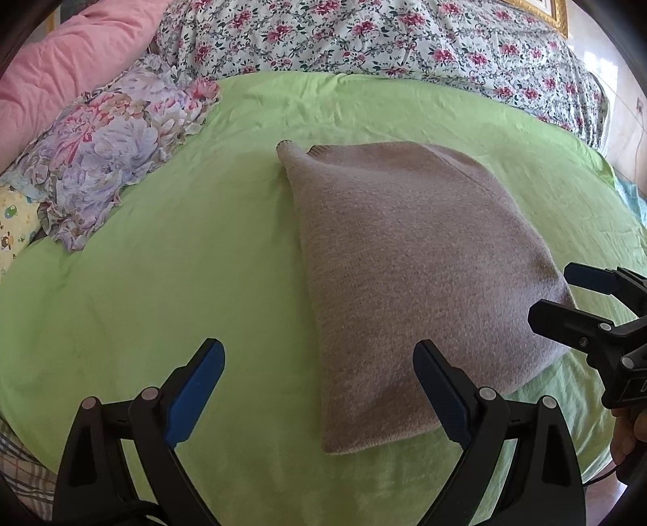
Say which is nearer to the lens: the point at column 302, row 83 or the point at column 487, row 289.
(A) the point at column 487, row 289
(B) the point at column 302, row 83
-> A
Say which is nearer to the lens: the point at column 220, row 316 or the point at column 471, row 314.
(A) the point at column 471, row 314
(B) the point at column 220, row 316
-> A
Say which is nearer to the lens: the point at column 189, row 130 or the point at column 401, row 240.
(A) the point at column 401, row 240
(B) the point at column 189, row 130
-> A
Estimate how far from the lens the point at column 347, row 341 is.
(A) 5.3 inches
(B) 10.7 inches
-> A
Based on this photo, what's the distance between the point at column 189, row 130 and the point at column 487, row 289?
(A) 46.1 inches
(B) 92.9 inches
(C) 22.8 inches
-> C
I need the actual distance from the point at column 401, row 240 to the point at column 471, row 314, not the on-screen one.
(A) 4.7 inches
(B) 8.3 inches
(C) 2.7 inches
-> C
